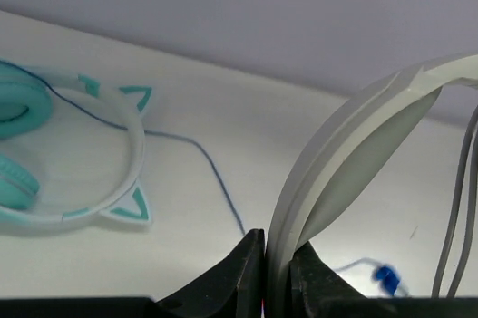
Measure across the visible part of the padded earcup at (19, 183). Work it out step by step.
True size ≈ 4.0 cm
Endpoints: (19, 165), (19, 208)
Apparent size = 208 − 165 = 43 px
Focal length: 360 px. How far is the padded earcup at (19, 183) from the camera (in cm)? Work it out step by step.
Depth = focal length × true size / apparent size = 360 × 4.0 / 43 = 33.5 cm
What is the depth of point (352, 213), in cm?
44.9
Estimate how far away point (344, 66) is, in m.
0.472
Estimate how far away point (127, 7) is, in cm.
41.2
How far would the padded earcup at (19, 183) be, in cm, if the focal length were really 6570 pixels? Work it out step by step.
Depth = focal length × true size / apparent size = 6570 × 4.0 / 43 = 611.2 cm
